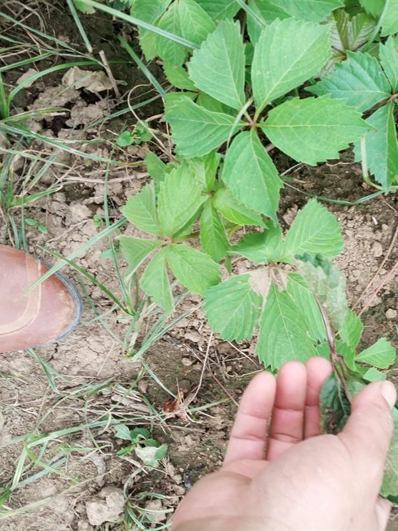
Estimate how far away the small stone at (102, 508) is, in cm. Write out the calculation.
Edge pixels: (105, 487), (105, 523)
Real span ~ 3.3 cm
Apparent span = 523 - 487 = 36 px
Focal length ~ 550 px
Distance = focal length * real span / apparent span = 550 * 3.3 / 36 = 50.4 cm
